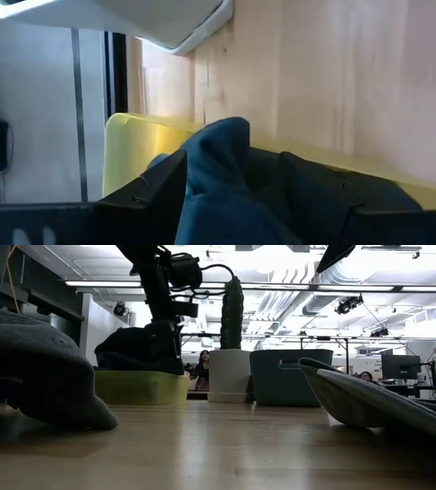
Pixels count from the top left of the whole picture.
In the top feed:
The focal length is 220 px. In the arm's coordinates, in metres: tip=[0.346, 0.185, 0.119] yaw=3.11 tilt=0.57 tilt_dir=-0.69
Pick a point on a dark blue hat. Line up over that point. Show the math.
Dark blue hat: at (218, 147)
Going straight down, the gripper lands at: (282, 144)
Error right in the image ≈ -0.016 m
Error up in the image ≈ 0.005 m
Image right, in the arm's axes = (cos(yaw), sin(yaw)) = (cos(3.11), sin(3.11)) = (-1.000, 0.032)
Image up, in the arm's axes = (-sin(yaw), cos(yaw)) = (-0.032, -1.000)
Move = error right · image right + error up · image up = -0.016 · (-1.000, 0.032) + 0.005 · (-0.032, -1.000) = (0.016, -0.006) m
Goal = tip + move = (0.346, 0.185) + (0.016, -0.006) = (0.362, 0.179) m
Distance to move = √(0.016² + (-0.006)²) = 0.017 m
Lined up before moving (within 0.02 m)? 0.017 < 0.02, so yes
